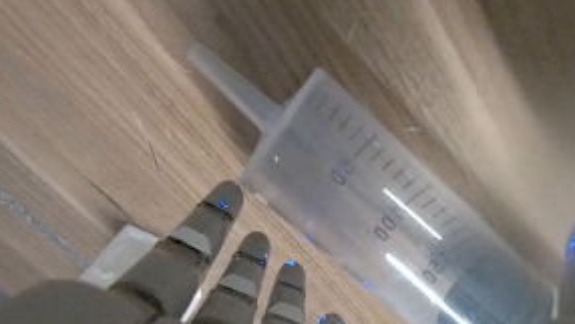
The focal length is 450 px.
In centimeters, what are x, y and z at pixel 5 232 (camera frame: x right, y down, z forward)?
(-25.9, 6.3, 43.3)

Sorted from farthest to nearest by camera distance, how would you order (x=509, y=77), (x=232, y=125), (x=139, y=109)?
(x=139, y=109) > (x=232, y=125) > (x=509, y=77)

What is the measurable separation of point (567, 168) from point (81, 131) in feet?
0.811

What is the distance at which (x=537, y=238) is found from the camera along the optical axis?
17.1cm

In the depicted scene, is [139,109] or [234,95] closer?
[234,95]

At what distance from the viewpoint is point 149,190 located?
10.95 inches

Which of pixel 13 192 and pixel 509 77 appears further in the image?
pixel 13 192

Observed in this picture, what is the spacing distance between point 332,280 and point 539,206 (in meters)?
0.123

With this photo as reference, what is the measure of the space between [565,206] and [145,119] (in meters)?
0.195

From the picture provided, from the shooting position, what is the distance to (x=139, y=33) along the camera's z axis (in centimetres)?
20.7

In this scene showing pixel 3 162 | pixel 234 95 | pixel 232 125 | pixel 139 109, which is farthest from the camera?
pixel 3 162

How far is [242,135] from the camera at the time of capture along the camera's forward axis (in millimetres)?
215

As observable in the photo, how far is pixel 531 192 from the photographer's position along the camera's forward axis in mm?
162

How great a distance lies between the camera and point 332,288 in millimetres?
256

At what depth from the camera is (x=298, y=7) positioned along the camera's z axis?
0.165 meters

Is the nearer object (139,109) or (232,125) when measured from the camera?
(232,125)

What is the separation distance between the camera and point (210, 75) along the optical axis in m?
0.195

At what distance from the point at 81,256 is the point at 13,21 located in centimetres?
20.8

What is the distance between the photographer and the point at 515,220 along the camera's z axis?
171 mm

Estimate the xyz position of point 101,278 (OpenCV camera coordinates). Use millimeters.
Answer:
(-115, 69, 283)

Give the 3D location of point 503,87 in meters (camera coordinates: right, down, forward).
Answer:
(0.071, -0.022, 0.146)

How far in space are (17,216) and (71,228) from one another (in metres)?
0.067

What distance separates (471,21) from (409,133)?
0.045 metres
